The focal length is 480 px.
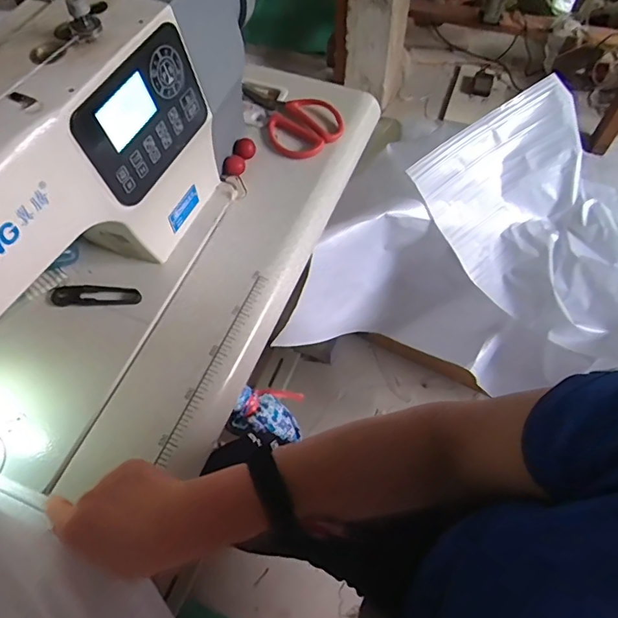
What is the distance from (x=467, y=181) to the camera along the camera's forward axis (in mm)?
731

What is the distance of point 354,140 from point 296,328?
297 mm

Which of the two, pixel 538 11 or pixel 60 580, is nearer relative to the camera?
pixel 60 580

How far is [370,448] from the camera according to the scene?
373 millimetres

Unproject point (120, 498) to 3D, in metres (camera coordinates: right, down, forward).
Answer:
(-0.146, 0.147, 0.374)

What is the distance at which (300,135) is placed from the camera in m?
0.653

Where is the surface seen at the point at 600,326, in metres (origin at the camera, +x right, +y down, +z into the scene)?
(0.417, 0.025, 0.688)

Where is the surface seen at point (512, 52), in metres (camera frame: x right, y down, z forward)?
(0.703, -0.889, 1.665)

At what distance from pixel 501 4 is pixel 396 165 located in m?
1.141

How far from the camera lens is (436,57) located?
1857 millimetres

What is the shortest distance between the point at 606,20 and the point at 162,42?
5.032 feet

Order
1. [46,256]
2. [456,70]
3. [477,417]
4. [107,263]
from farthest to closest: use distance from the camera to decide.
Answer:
[456,70]
[107,263]
[46,256]
[477,417]

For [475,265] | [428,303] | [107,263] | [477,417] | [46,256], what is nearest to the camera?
[477,417]

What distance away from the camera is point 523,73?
168.2 centimetres

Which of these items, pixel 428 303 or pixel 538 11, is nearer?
pixel 428 303

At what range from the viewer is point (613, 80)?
1506 millimetres

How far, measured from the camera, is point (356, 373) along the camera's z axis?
4.141 ft

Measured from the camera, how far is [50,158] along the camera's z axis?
372 mm

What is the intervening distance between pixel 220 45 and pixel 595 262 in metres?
0.614

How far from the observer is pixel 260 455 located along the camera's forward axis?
65.0 centimetres

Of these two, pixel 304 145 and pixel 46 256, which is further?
pixel 304 145

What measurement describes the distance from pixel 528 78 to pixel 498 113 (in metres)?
1.189

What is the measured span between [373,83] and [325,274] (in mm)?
1209
